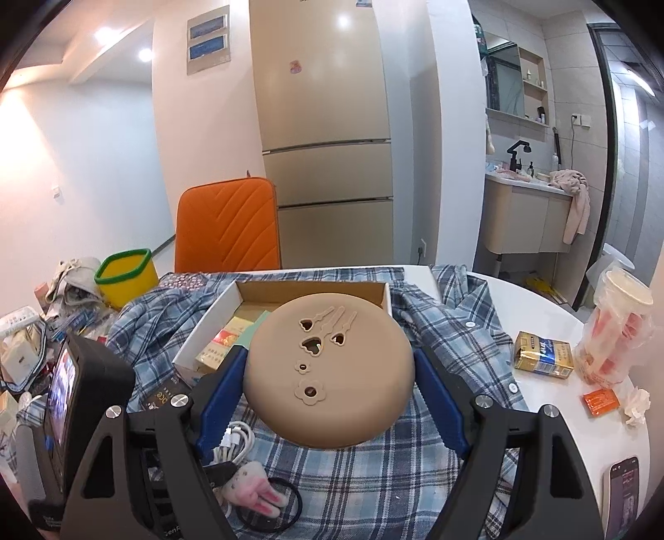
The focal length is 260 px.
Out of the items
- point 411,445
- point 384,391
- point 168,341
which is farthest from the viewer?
point 168,341

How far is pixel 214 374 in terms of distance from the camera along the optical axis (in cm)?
8.8

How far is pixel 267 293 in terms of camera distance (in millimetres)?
389

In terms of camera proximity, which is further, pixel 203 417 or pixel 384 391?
pixel 384 391

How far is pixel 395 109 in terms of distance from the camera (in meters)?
1.235

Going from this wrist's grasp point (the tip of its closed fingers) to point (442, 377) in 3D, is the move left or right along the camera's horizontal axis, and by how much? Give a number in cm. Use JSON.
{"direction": "right", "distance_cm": 4.1}

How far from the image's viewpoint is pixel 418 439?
187 millimetres

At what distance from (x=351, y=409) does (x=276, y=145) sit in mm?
1026

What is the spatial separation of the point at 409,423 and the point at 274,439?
0.423ft

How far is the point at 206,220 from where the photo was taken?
1.968ft

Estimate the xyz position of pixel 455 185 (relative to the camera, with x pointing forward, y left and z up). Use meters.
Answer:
(1.027, -0.573, 0.437)

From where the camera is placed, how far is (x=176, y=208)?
1529 mm

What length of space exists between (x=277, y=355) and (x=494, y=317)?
0.329m

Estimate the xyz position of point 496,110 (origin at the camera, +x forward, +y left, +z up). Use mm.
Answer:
(1090, -1044, 1076)

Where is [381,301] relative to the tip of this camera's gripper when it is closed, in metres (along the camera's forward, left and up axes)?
(0.235, -0.071, 0.006)

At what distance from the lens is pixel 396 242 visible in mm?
1668

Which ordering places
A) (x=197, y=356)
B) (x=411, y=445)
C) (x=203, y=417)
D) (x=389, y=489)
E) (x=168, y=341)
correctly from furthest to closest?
(x=168, y=341), (x=197, y=356), (x=411, y=445), (x=389, y=489), (x=203, y=417)

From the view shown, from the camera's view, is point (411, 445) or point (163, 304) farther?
point (163, 304)

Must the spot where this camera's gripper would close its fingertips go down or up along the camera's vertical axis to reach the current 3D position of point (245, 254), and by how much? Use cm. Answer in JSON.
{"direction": "up", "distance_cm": 9.7}

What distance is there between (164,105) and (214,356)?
1827 mm

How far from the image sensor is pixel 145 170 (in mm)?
2379

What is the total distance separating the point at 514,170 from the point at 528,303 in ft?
4.884

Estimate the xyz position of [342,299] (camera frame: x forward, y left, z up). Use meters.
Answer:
(0.134, -0.006, -0.010)

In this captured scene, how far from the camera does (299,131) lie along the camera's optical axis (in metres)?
0.870

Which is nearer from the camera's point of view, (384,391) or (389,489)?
(384,391)

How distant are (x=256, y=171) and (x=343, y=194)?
0.734 metres

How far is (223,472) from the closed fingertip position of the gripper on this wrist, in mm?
145
